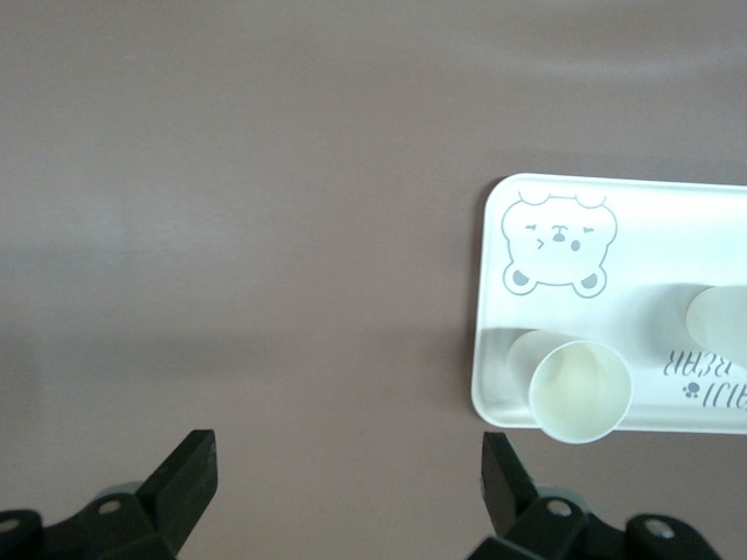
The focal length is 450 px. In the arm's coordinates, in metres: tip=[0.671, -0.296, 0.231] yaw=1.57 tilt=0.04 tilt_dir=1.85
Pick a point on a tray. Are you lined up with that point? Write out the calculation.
Tray: pixel (598, 259)
Where the gripper would land: (355, 335)
Error right in the picture ≈ 0.215 m
Error up in the picture ≈ 0.063 m
Picture right, in the arm's axes = (cos(yaw), sin(yaw)) = (cos(1.57), sin(1.57)) = (0.001, 1.000)
Picture up, in the arm's axes = (-sin(yaw), cos(yaw)) = (-1.000, 0.001)
Move = error right × picture right + error up × picture up = 0.215 × (0.001, 1.000) + 0.063 × (-1.000, 0.001) = (-0.063, 0.215) m
Target = tip + move = (0.671, -0.296) + (-0.063, 0.215) = (0.608, -0.081) m
Distance to move = √((-0.063)² + 0.215²) = 0.224 m
Lined up (within 0.02 m)? 0.224 ≥ 0.02, so no
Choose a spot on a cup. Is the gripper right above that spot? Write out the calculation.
Cup: pixel (717, 312)
Where the gripper would land: (355, 335)
Error right in the picture ≈ 0.297 m
Error up in the picture ≈ 0.020 m
Picture right, in the arm's axes = (cos(yaw), sin(yaw)) = (cos(1.57), sin(1.57)) = (0.001, 1.000)
Picture up, in the arm's axes = (-sin(yaw), cos(yaw)) = (-1.000, 0.001)
Move = error right × picture right + error up × picture up = 0.297 × (0.001, 1.000) + 0.020 × (-1.000, 0.001) = (-0.020, 0.297) m
Target = tip + move = (0.671, -0.296) + (-0.020, 0.297) = (0.651, 0.001) m
Distance to move = √((-0.020)² + 0.297²) = 0.298 m
Lined up (within 0.02 m)? 0.298 ≥ 0.02, so no
